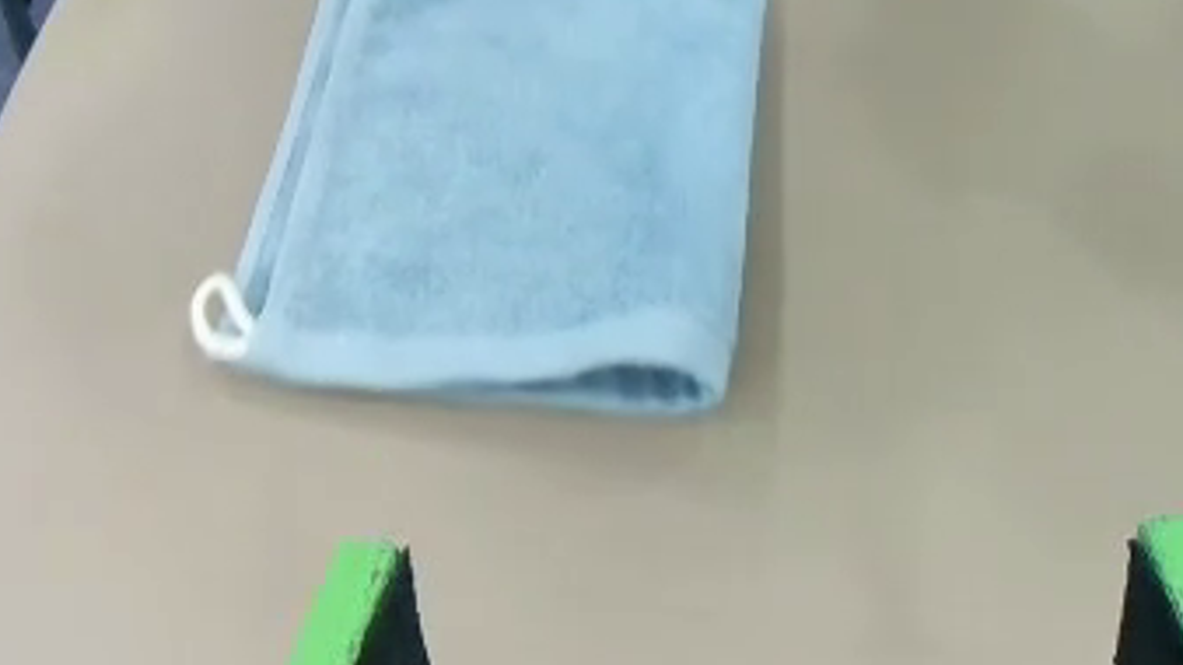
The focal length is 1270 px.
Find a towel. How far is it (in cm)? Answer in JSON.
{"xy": [505, 201], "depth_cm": 43.4}
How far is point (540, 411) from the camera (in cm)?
39.4
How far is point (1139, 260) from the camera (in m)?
0.439
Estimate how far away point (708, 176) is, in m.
0.445
